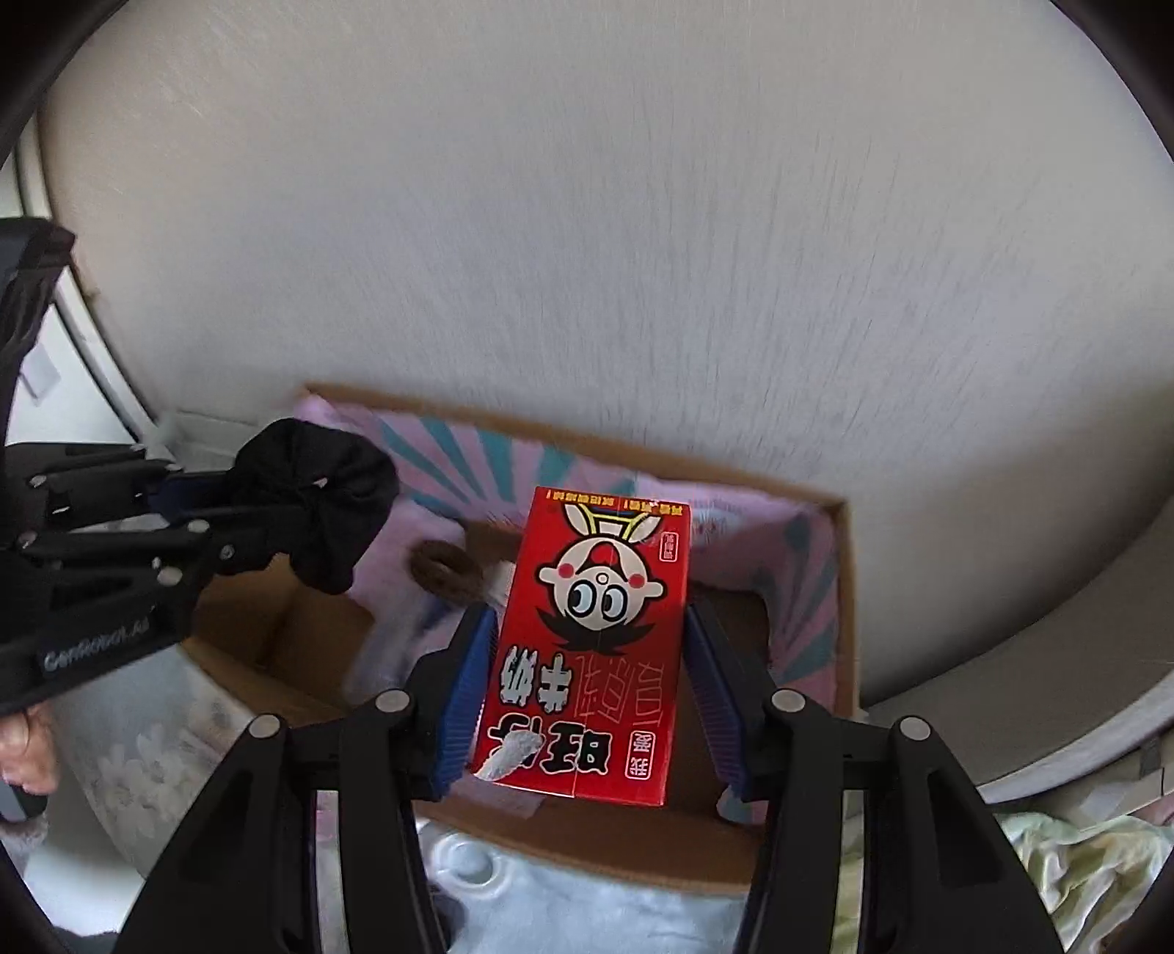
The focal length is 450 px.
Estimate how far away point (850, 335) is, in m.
0.138
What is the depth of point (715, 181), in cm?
10.9
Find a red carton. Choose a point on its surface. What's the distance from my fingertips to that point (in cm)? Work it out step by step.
Where the fingertips would meet: at (592, 621), depth ≈ 12.9 cm
Red carton: at (588, 647), depth ≈ 10.8 cm
Ahead = object depth - fingertip depth = 10.8 - 12.9 = -2.1 cm
Right of the fingertips ≈ -0.1 cm
Down from the fingertips ≈ 0.1 cm
Total distance = √(ahead² + right² + down²) = √((-2.1)² + (-0.1)² + 0.1²) = 2.1 cm
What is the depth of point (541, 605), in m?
0.114
